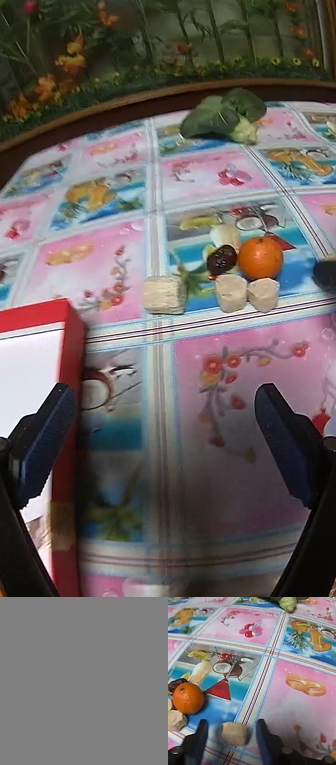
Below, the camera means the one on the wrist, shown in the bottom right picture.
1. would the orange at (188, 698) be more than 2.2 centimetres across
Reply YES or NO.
YES
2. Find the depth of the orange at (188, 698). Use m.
0.138 metres
